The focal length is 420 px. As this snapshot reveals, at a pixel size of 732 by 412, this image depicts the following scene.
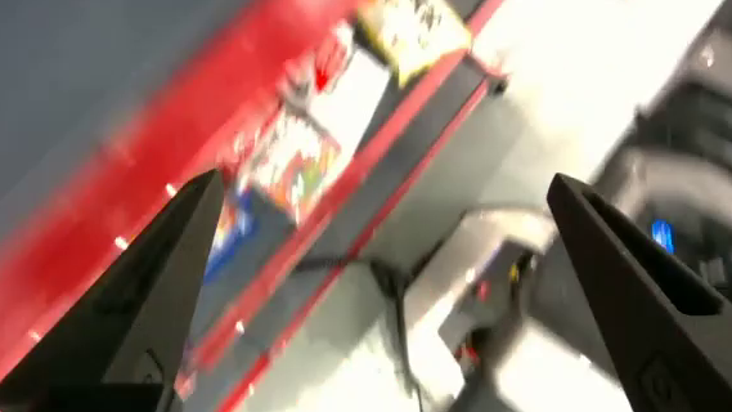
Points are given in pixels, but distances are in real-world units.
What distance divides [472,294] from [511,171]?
432mm

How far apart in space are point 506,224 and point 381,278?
13.55 inches

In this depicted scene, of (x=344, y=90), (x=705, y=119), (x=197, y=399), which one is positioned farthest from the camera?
(x=197, y=399)

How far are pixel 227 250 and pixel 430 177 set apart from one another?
2.382 feet

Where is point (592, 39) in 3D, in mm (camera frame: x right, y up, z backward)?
(708, 520, -1320)

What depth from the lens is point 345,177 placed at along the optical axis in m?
0.63

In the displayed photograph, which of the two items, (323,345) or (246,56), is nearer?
(246,56)

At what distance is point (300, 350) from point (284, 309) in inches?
5.39

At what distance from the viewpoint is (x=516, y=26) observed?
1.20m

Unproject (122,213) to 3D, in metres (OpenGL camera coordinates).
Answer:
(-0.109, -0.003, -0.187)

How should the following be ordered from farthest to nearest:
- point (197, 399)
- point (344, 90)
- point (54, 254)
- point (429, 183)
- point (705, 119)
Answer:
1. point (429, 183)
2. point (197, 399)
3. point (344, 90)
4. point (705, 119)
5. point (54, 254)

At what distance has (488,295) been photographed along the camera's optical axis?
3.105ft

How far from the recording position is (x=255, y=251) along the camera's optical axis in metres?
0.58

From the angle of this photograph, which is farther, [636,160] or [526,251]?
[526,251]

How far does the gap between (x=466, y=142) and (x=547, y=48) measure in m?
0.41

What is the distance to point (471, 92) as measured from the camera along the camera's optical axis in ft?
3.82

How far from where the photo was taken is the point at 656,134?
379 mm

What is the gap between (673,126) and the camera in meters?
0.37

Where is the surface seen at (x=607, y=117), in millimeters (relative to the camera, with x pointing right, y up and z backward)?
(730, 265, -1277)

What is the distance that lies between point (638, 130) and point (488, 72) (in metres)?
0.83

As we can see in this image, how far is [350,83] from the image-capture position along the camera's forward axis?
62.8cm

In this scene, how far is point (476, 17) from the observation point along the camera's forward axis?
709 millimetres

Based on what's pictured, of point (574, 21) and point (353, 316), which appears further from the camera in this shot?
point (574, 21)
